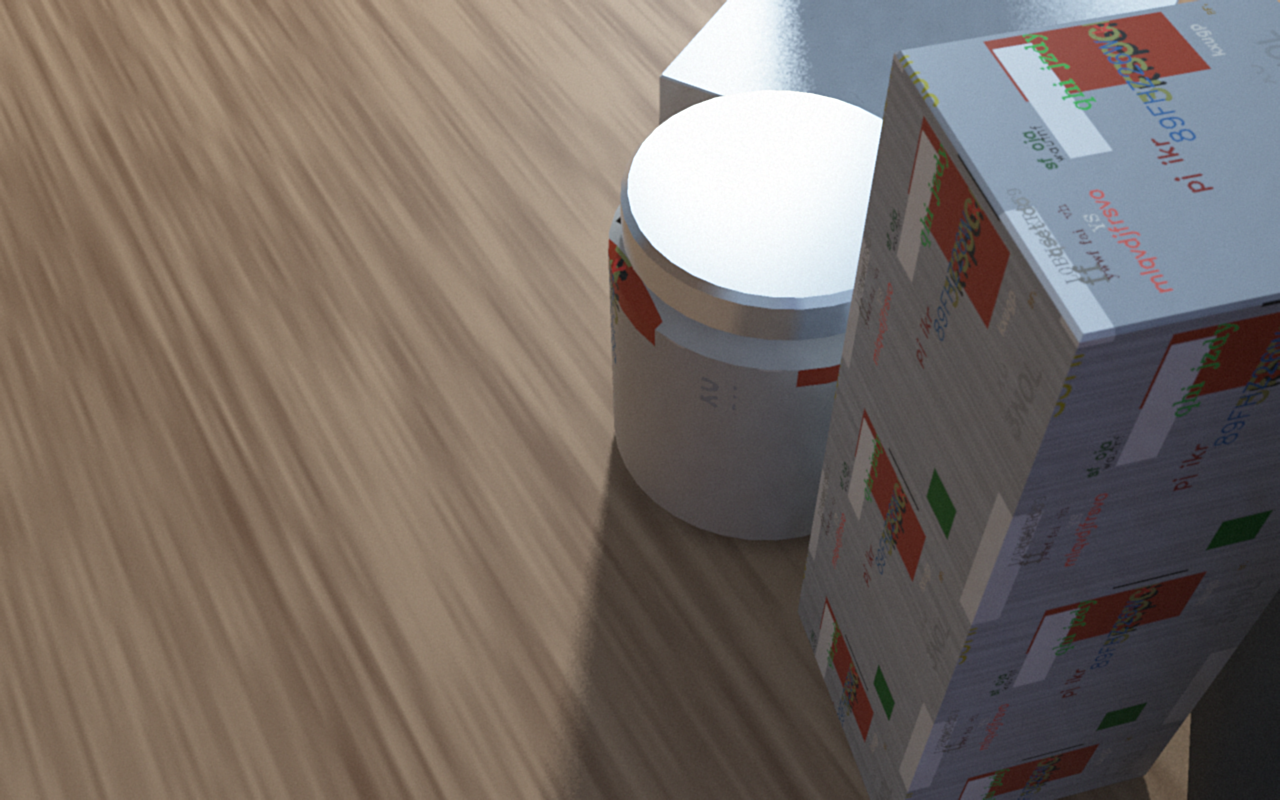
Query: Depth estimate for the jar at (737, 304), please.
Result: About 30.9 cm
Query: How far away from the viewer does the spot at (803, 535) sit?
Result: About 37.8 cm
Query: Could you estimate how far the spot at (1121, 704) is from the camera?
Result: About 29.3 cm
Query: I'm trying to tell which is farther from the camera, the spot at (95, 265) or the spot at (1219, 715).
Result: The spot at (95, 265)
